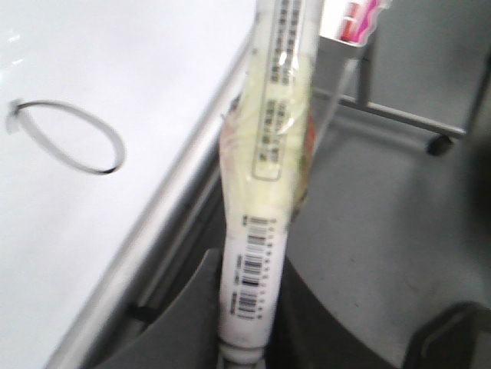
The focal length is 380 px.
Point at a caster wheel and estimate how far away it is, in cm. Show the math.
Location: (437, 141)
Opposite edges: (435, 137), (443, 153)
Size in the image = √((443 - 435)² + (153 - 137)²) = 18 px
Physical size ≈ 5.5 cm
Distance from the camera = focal length · physical size / size in the image = 380 · 5.5 / 18 = 116.1 cm
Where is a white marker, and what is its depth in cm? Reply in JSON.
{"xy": [265, 193], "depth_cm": 8.1}
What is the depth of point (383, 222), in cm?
106.8
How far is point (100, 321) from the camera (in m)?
0.26
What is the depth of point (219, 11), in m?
0.31
